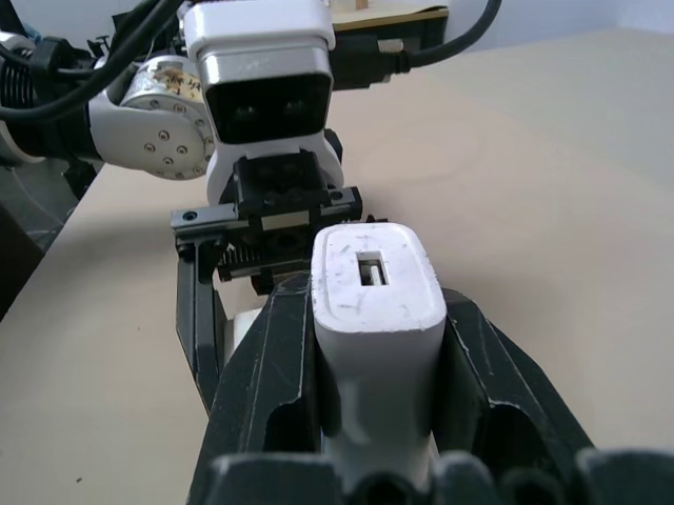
Q1. What distance is point <297, 236> from the camera at (cm)?
A1. 16.5

Q2. Point <197, 238> closer than 30 cm to the lens?
A2. yes

Q3. Looking at this photo, what's the depth of point <450, 46> (cm)?
A3. 15.8

Q4. So how far is point <297, 236> from point <467, 307> (cm)?
A4. 9.6

Q5. Estimate how far from the lens point <467, 307> is. I need it in cm.
A5. 7.9

